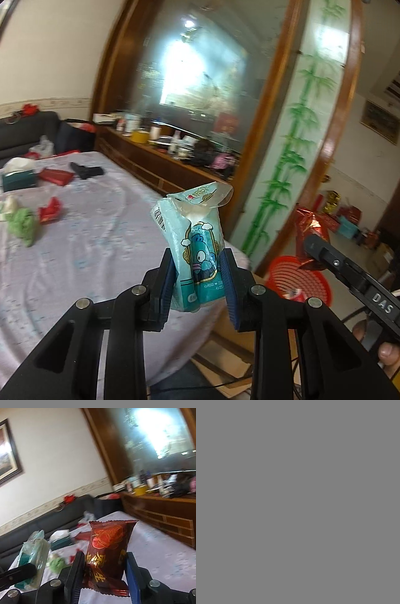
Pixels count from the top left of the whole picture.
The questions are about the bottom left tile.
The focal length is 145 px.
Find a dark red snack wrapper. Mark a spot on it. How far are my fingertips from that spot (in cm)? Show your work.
Where the fingertips would meet: at (104, 558), depth ~ 12.9 cm
Dark red snack wrapper: at (109, 548), depth ~ 10.0 cm
Forward = object depth - fingertip depth = 10.0 - 12.9 = -2.9 cm
Right of the fingertips ~ 0.4 cm
Down from the fingertips ~ -1.5 cm
Distance = sqrt(forward**2 + right**2 + down**2) = sqrt((-2.9)**2 + 0.4**2 + (-1.5)**2) = 3.3 cm
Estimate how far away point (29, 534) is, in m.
1.763
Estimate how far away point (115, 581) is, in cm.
9.8
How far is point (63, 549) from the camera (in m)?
0.781
